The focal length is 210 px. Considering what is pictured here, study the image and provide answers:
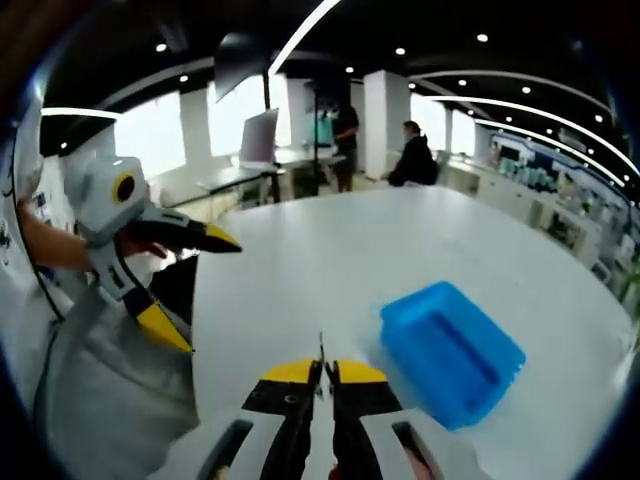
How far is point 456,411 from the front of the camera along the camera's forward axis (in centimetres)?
11.7

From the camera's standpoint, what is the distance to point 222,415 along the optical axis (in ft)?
0.152

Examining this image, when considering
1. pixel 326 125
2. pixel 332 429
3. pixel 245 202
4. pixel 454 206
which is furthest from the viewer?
pixel 245 202

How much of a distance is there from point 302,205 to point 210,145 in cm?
357.5

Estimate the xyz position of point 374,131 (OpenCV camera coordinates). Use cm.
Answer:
(91.2, -215.5, 320.3)

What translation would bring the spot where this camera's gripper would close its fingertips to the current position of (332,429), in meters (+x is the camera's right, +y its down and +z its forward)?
(0.005, 0.111, 0.028)

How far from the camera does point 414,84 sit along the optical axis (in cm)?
290.0

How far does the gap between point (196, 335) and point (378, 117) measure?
150.35 inches

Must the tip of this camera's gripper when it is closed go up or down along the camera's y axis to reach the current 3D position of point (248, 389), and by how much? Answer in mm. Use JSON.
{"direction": "down", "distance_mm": 90}

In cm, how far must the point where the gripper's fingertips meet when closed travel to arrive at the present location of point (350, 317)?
16.6

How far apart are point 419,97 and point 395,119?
1.363m

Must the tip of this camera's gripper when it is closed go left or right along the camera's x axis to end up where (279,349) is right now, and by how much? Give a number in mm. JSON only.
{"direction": "left", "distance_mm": 58}

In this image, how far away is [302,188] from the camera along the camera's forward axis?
8.002ft

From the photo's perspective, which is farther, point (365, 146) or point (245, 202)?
point (365, 146)

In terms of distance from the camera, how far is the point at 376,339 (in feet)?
0.822

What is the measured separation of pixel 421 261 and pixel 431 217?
0.906ft

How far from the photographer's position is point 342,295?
32.4 centimetres

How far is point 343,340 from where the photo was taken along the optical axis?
0.252 meters

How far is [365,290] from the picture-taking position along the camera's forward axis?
331mm

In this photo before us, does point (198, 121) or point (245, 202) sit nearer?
point (245, 202)

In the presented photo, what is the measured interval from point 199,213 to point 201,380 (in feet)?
10.629

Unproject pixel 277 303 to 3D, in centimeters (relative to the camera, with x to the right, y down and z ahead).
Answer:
(-6.9, 7.6, 31.1)

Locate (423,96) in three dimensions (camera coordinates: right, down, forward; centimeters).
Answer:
(216.6, -338.3, 321.8)

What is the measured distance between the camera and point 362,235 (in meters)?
0.496

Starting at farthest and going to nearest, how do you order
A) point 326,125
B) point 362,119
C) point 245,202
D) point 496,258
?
1. point 362,119
2. point 245,202
3. point 326,125
4. point 496,258

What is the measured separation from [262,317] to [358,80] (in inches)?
180.46
